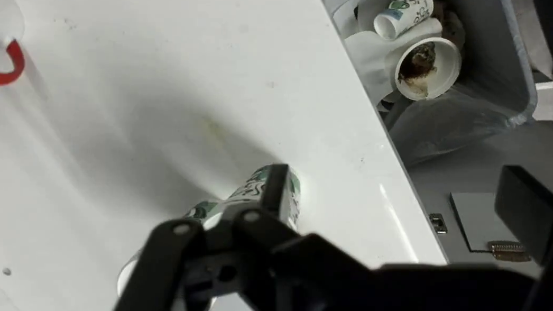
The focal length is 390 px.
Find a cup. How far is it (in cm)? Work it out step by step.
Location: (408, 10)
Edges: (390, 1), (416, 24)
Size in pixels = √((416 - 390)² + (24 - 1)²) = 35 px
Actual size ≈ 6.9 cm
Distance from the camera = focal length × actual size / size in pixels = 390 × 6.9 / 35 = 76.9 cm
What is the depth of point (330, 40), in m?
0.401
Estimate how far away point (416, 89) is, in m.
0.882
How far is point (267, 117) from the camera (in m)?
0.433
